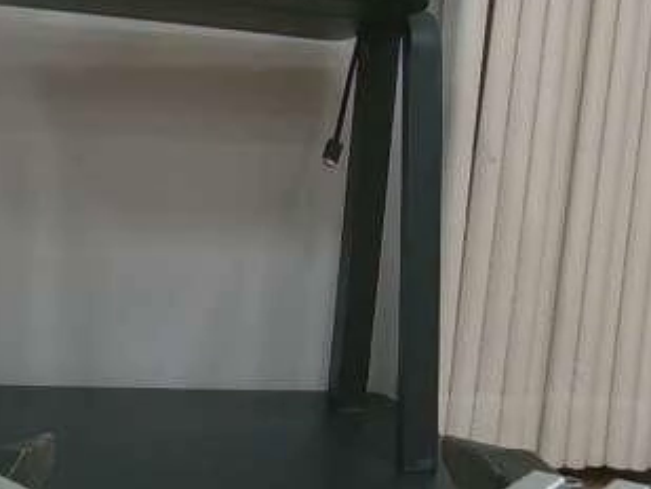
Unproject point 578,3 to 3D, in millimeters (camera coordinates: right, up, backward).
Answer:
(307, 297, -1076)

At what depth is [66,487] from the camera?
73.7cm

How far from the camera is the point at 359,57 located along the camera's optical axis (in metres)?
1.055

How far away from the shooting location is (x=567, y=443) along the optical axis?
1.132 metres

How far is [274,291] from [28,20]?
0.487 metres

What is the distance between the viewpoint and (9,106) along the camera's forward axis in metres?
1.024

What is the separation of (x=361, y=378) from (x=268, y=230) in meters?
0.237

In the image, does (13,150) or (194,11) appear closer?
(194,11)

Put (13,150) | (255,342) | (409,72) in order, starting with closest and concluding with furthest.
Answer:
(409,72) < (13,150) < (255,342)

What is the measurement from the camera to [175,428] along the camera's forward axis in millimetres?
938

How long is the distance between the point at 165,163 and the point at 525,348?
0.525 m

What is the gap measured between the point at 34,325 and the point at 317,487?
46.8 cm

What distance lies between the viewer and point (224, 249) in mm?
1129

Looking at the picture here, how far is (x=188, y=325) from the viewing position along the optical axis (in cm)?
112.5

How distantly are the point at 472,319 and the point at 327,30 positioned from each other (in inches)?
15.85

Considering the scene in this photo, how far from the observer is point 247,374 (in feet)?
3.796

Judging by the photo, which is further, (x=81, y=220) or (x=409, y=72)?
(x=81, y=220)

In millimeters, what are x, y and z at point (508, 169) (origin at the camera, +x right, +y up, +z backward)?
(222, 92, -1064)

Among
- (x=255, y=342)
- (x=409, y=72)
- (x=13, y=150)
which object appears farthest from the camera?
(x=255, y=342)

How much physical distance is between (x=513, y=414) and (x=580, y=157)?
1.109 feet

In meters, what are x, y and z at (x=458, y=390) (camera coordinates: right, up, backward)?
(0.165, -0.187, -1.079)

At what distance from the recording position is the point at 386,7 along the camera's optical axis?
2.938 ft

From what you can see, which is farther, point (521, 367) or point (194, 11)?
point (521, 367)
